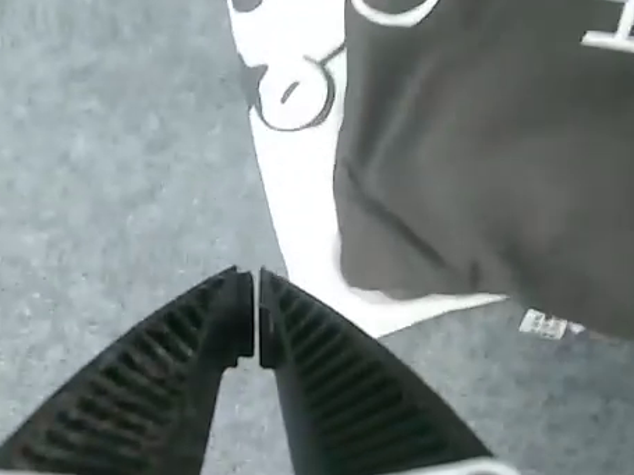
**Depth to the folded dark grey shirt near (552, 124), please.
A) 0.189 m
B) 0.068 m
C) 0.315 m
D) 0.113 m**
A

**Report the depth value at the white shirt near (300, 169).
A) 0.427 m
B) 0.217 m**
B

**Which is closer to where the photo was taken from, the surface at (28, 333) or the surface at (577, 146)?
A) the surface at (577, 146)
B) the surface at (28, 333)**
A

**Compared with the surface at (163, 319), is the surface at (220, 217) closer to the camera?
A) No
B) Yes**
A

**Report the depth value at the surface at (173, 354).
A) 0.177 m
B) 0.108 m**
B

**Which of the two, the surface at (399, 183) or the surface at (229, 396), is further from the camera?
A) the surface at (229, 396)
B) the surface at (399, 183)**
A

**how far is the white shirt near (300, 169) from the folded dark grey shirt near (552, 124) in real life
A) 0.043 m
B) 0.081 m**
B

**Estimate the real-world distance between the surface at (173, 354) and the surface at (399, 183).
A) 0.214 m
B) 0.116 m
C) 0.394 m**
B

